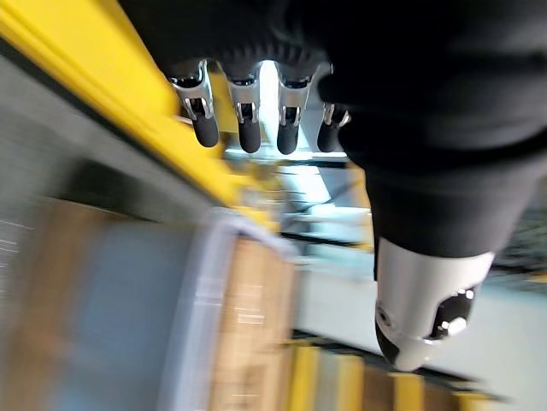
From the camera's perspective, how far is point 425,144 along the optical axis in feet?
0.199

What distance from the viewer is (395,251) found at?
3.67 inches

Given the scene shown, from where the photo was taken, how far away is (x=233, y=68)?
0.308 feet

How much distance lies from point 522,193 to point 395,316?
0.290 ft

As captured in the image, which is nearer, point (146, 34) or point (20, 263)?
point (146, 34)

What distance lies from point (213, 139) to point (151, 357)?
29.7 centimetres

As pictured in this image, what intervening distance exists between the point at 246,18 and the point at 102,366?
44.1 cm

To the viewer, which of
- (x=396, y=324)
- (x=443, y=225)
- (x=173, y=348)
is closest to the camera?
(x=443, y=225)

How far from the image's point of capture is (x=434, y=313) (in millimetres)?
116

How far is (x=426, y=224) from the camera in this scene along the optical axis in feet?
0.246

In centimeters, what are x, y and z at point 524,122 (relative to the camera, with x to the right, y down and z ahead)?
(5.0, -1.8, 5.3)

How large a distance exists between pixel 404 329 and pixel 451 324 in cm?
2.1

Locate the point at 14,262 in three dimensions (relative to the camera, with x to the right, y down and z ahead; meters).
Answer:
(-0.474, 0.089, 0.461)

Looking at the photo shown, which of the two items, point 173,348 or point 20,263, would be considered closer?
point 173,348

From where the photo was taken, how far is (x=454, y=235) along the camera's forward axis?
7.3 centimetres

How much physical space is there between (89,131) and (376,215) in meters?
0.757

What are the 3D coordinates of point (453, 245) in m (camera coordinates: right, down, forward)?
(0.051, 0.010, 0.076)

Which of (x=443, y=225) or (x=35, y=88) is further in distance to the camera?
(x=35, y=88)

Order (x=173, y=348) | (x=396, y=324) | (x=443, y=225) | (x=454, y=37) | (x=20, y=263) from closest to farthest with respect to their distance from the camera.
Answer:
(x=454, y=37) → (x=443, y=225) → (x=396, y=324) → (x=173, y=348) → (x=20, y=263)

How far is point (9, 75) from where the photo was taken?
1.553 ft

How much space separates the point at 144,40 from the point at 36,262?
1.792ft

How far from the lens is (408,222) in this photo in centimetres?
7.8

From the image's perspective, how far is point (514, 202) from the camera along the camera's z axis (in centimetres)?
6.4
